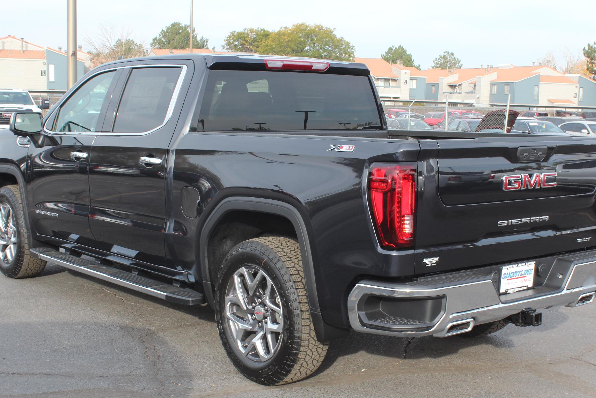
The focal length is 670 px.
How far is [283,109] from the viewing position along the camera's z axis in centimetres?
497

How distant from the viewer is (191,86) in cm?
458

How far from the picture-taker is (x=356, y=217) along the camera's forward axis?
11.0ft

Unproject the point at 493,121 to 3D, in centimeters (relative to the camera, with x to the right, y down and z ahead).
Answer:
(614, -243, 2106)

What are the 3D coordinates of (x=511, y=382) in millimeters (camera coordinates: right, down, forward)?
(1302, 1119, 4082)

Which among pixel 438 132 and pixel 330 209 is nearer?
pixel 330 209

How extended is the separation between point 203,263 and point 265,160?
881mm

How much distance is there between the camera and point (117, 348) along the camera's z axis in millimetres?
4574

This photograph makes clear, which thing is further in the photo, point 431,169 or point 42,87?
point 42,87

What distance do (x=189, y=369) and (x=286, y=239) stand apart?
3.54ft

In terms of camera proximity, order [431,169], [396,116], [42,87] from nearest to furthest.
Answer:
[431,169] < [396,116] < [42,87]

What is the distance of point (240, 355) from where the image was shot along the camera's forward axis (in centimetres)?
406

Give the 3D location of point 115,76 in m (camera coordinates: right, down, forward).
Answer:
(-1.43, -0.96, 5.25)

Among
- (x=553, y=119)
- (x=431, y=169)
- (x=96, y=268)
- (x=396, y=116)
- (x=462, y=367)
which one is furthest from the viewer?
(x=396, y=116)

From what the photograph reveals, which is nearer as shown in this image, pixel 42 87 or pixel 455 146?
pixel 455 146

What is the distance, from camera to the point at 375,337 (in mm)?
4977

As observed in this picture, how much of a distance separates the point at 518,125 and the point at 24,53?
7025cm

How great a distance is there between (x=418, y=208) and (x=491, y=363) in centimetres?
170

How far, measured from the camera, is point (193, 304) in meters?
4.38

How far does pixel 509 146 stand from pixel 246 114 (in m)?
1.97

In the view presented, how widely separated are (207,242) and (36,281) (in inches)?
116

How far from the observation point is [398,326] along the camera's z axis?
3.33 metres

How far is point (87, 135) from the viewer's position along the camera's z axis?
524cm
